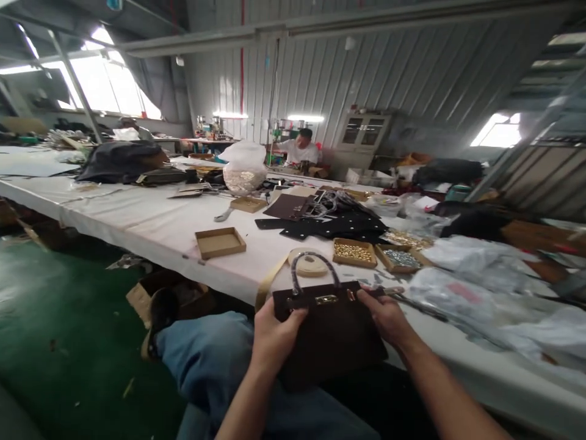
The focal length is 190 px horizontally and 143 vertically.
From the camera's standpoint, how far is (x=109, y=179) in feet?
3.752

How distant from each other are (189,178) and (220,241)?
0.941m

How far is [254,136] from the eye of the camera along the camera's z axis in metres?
4.875

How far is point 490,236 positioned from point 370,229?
54.8 cm

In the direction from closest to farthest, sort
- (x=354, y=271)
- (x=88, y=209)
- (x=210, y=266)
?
(x=210, y=266) → (x=354, y=271) → (x=88, y=209)

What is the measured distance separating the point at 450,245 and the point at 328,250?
42.9 cm

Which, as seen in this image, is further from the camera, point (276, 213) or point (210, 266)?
point (276, 213)

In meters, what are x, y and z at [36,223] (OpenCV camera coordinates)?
(-2.071, 0.039, 1.269)

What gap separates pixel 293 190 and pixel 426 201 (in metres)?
0.764

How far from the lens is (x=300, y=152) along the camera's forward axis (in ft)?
7.405

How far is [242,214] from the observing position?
0.916m

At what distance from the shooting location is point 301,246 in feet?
2.329

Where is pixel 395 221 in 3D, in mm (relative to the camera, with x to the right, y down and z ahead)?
(517, 14, 1052)

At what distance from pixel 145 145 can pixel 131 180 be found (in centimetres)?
36.1

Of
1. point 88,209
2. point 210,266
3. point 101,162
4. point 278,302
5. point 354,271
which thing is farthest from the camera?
point 101,162

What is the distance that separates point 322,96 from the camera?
12.470 feet

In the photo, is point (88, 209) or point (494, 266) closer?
point (494, 266)

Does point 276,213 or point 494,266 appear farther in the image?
point 276,213

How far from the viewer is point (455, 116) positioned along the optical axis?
12.148ft

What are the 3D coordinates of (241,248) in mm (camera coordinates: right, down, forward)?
(-183, 130, 645)

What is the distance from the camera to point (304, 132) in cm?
215.4

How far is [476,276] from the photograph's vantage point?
0.631 meters

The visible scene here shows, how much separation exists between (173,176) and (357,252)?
129.9 centimetres
